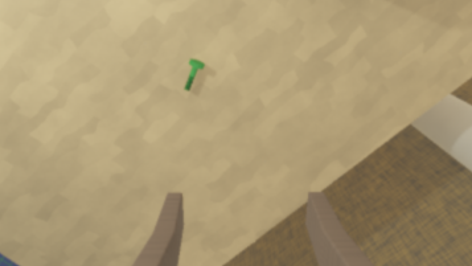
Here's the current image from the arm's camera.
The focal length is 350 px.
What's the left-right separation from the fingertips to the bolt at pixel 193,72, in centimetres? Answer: Around 4.6cm to the left.
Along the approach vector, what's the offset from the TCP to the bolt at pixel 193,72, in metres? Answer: That'd be 0.257m.
